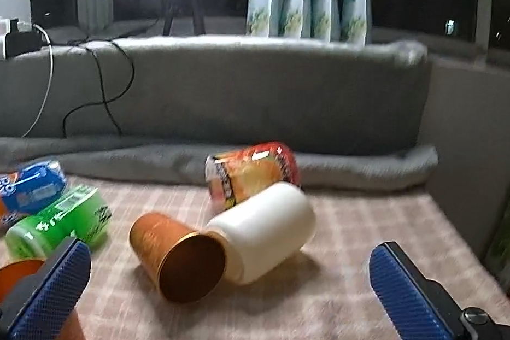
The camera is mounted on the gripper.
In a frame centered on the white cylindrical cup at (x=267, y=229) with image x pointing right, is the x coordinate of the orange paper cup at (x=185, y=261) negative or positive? negative
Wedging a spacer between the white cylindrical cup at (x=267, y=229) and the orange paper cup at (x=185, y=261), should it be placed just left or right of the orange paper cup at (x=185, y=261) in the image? right
